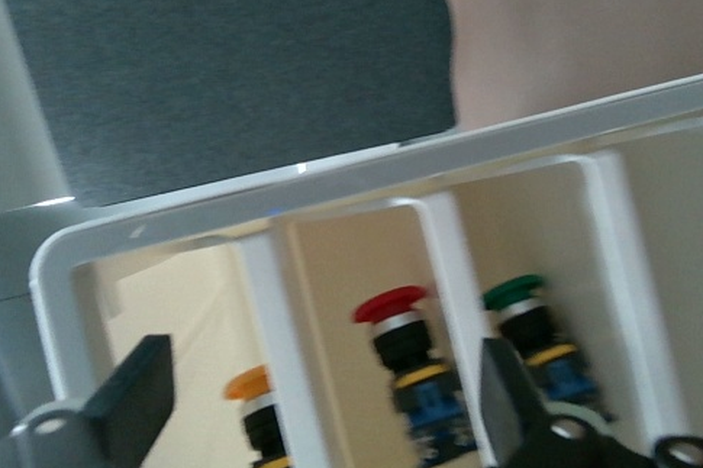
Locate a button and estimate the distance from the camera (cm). column 251, row 393, 25.1 cm
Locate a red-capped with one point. column 394, row 335
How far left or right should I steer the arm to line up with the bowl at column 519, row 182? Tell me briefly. The camera can't see the bowl from here.
